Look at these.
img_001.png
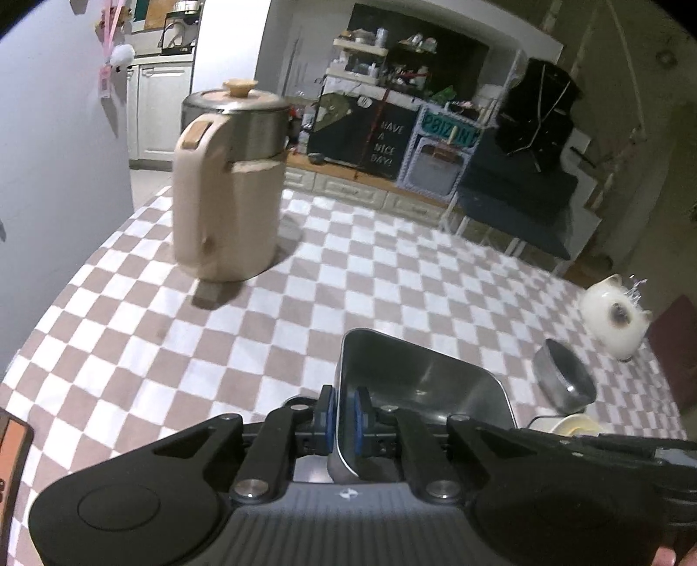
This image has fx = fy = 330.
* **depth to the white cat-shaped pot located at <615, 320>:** 0.48 meters
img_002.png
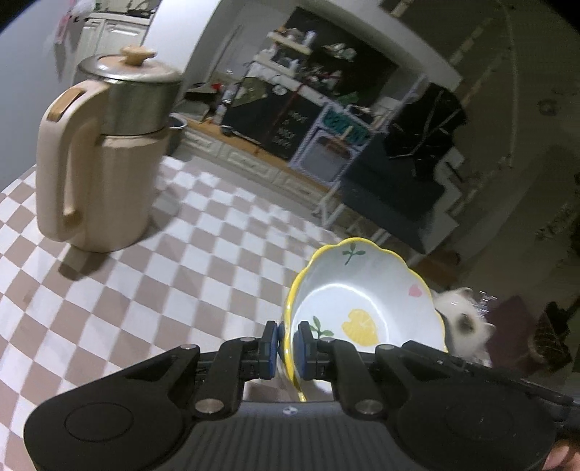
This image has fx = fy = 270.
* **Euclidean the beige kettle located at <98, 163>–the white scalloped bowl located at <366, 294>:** 0.27 meters
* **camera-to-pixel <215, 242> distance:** 0.40 meters
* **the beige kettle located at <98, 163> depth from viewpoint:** 0.20 meters
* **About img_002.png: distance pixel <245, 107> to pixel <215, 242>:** 1.72 meters
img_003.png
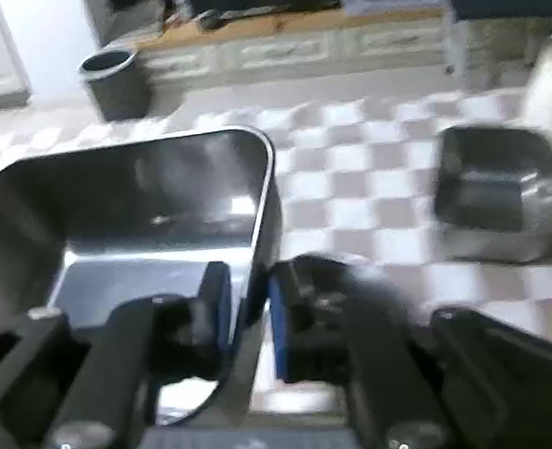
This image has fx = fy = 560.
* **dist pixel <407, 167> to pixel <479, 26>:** 1.50 meters
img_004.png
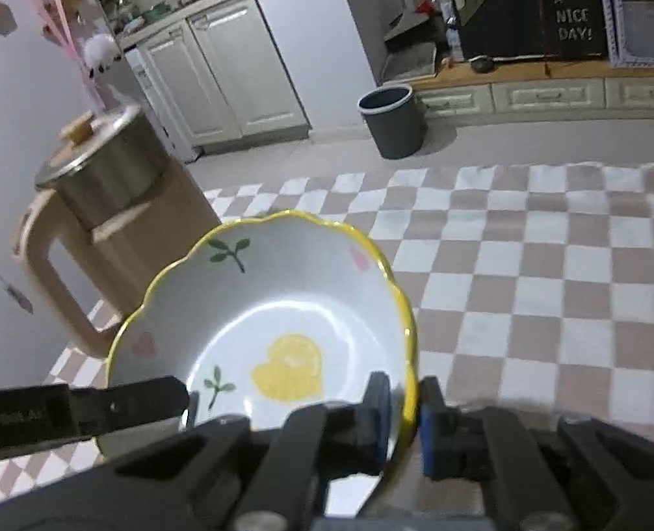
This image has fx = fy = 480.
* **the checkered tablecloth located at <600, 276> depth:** 0.33 meters
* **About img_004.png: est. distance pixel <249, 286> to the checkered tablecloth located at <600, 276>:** 0.28 meters
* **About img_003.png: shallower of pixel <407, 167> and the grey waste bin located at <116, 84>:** pixel <407, 167>
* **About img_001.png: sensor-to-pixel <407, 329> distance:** 0.41 meters
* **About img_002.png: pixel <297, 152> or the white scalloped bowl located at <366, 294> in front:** the white scalloped bowl located at <366, 294>
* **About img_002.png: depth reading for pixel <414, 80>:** 1.42 meters
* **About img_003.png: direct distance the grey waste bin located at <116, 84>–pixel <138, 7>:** 0.47 meters
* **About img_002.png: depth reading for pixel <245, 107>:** 1.70 meters
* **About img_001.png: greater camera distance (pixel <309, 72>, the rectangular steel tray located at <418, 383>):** pixel <309, 72>
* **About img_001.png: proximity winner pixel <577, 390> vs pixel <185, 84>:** pixel <577, 390>
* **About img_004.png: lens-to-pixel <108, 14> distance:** 2.82 meters
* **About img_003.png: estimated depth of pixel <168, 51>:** 2.17 meters
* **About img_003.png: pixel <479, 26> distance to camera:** 1.76 meters
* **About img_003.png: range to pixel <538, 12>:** 1.53 meters
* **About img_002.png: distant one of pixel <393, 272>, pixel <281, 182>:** pixel <281, 182>
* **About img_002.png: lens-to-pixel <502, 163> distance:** 1.67 meters
